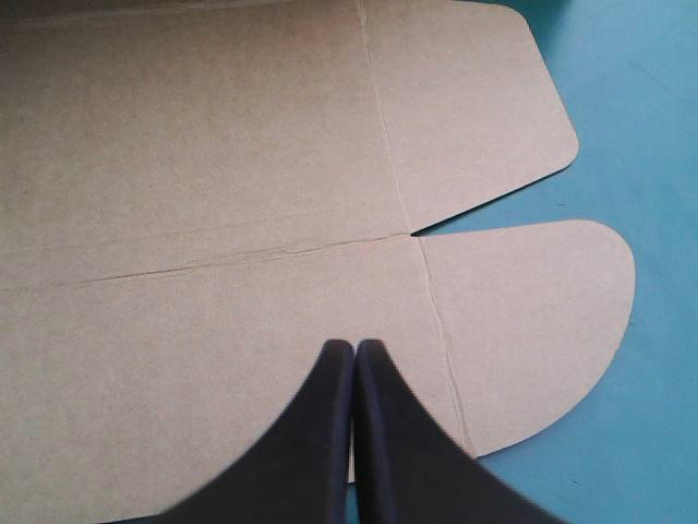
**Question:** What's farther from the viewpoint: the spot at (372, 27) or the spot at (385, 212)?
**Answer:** The spot at (372, 27).

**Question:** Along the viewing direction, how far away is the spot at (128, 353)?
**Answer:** 22.7 cm.

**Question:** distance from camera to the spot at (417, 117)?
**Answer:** 28.6 cm.

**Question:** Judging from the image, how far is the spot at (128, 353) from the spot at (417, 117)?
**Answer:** 18.0 cm.

